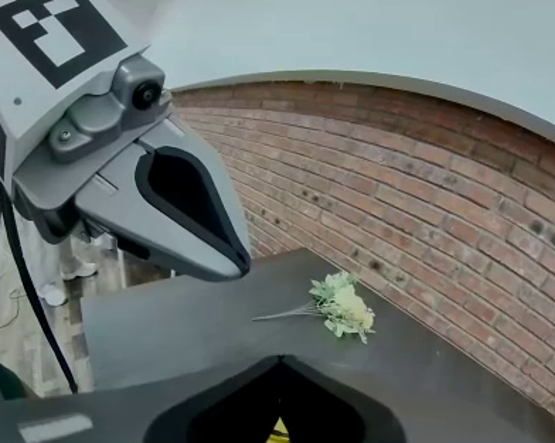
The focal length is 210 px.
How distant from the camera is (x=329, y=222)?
32.69 inches

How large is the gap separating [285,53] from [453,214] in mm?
846

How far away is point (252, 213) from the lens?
114.8 centimetres

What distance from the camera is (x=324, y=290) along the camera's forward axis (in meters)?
0.535

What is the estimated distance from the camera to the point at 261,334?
0.422 metres

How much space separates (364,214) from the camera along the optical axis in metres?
0.730

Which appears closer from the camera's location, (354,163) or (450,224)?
(450,224)

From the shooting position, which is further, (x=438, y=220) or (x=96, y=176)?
(x=438, y=220)

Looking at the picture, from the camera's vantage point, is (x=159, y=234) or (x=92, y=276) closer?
(x=159, y=234)

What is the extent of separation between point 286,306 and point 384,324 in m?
0.299

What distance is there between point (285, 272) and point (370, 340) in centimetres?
32.9

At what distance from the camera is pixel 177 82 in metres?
1.532

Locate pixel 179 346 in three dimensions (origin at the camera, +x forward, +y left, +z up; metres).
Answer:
(0.343, 0.188, -0.228)

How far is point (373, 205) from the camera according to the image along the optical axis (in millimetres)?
707

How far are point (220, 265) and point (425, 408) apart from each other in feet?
1.724

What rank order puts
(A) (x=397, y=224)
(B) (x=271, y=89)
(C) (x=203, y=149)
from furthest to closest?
(B) (x=271, y=89) → (A) (x=397, y=224) → (C) (x=203, y=149)

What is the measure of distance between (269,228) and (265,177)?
9.99 inches

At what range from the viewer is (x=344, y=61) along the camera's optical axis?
24.00 inches

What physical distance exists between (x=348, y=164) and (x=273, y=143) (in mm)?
409

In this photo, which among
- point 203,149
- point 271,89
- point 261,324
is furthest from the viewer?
point 271,89

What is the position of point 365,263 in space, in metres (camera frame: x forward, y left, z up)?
(0.728, -0.320, -0.148)

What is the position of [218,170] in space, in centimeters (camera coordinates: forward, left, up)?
(15.3, 4.2, 3.7)

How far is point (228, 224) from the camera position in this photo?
146 millimetres
